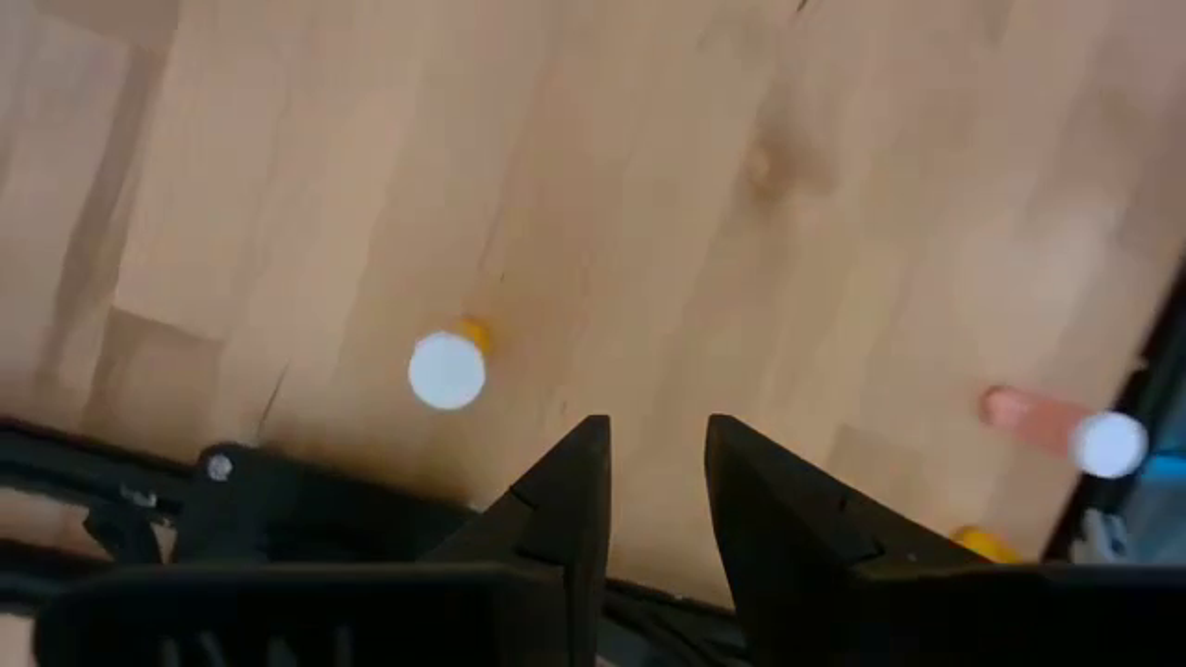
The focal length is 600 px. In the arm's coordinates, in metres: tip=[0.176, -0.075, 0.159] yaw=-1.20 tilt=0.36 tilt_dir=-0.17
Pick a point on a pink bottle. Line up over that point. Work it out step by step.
Pink bottle: at (1101, 438)
Where the gripper would land: (550, 367)
Error right in the image ≈ 0.221 m
Error up in the image ≈ -0.029 m
Image right, in the arm's axes = (cos(yaw), sin(yaw)) = (cos(-1.20), sin(-1.20)) = (0.362, -0.932)
Image up, in the arm's axes = (-sin(yaw), cos(yaw)) = (0.932, 0.362)
Move = error right · image right + error up · image up = 0.221 · (0.362, -0.932) + (-0.029) · (0.932, 0.362) = (0.053, -0.216) m
New position = tip + move = (0.176, -0.075) + (0.053, -0.216) = (0.229, -0.291) m
Length of the move = √(0.053² + (-0.216)²) = 0.222 m
Lined up before the move (within 0.02 m)? 0.222 ≥ 0.02, so no
